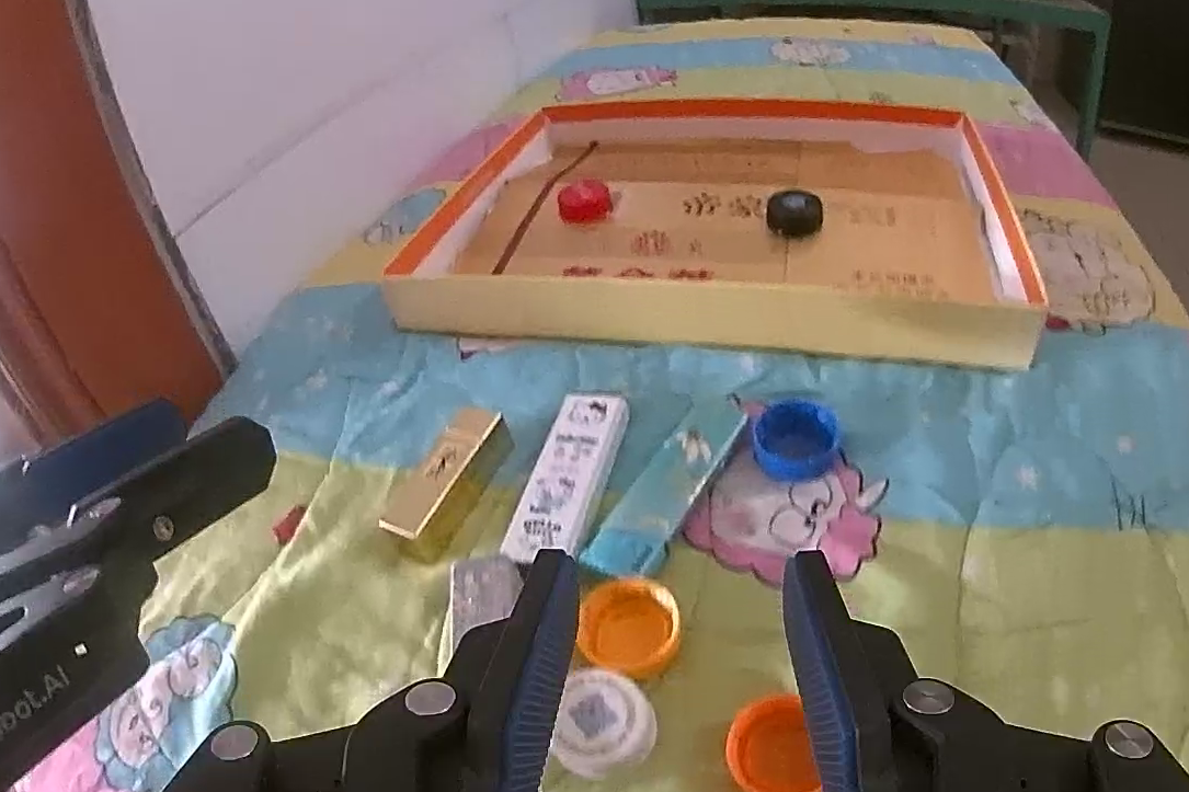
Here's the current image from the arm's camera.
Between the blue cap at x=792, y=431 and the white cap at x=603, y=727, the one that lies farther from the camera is the blue cap.
